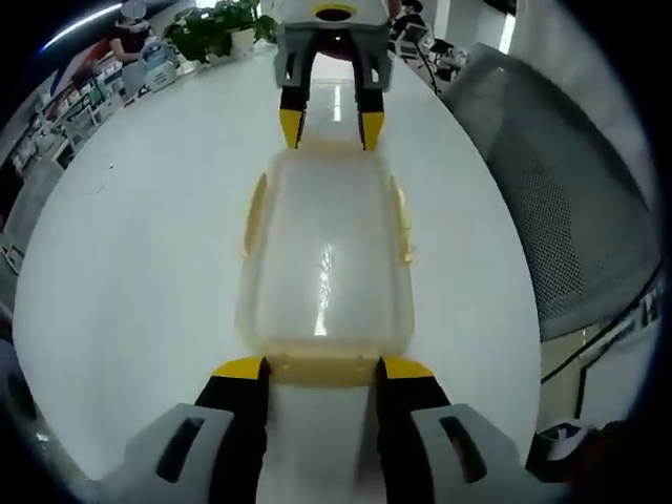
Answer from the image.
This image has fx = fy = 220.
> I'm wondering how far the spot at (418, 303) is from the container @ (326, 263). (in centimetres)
About 6.8 cm.
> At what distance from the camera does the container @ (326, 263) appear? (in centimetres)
About 14.3 cm.
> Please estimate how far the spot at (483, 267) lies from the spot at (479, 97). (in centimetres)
About 31.7 cm.
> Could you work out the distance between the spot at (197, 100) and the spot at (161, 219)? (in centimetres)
About 32.4 cm.
